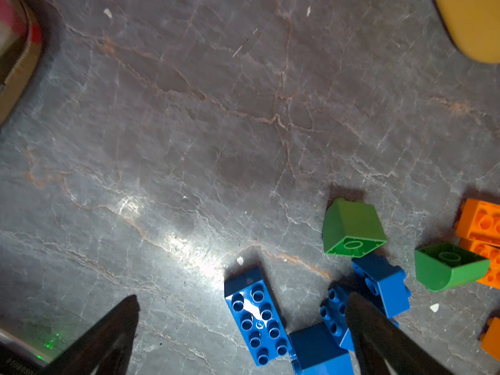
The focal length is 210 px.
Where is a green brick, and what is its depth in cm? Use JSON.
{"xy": [353, 232], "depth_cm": 14.7}
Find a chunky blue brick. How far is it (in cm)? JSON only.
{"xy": [251, 305], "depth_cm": 15.9}
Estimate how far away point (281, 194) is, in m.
0.17
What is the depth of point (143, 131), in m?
0.15
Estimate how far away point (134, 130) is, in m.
0.15
